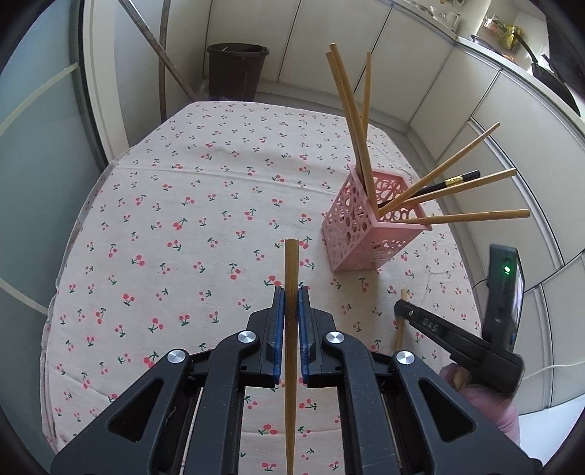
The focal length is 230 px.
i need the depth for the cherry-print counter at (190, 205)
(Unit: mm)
261 mm
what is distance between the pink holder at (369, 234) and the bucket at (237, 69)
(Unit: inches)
33.3 in
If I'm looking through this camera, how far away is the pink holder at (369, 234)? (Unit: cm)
18.9 cm
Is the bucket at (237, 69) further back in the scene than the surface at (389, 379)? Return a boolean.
True
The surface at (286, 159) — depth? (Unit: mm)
337 mm
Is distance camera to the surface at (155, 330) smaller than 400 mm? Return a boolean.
True
